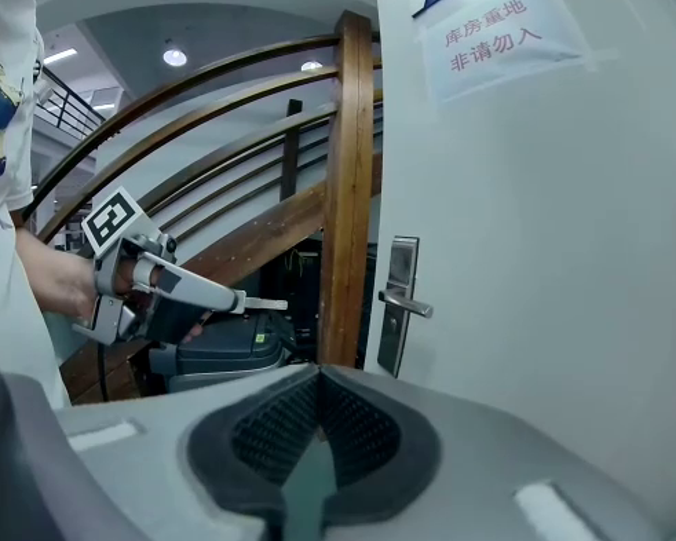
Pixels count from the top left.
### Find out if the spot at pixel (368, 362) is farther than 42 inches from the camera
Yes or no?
no

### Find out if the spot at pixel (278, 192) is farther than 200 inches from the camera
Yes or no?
no

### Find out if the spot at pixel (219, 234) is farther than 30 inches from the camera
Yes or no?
yes

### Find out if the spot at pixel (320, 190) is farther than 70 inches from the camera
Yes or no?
no

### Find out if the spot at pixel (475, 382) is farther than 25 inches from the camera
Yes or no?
no

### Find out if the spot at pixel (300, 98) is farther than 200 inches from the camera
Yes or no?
no

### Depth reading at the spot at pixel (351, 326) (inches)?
about 36.2 inches

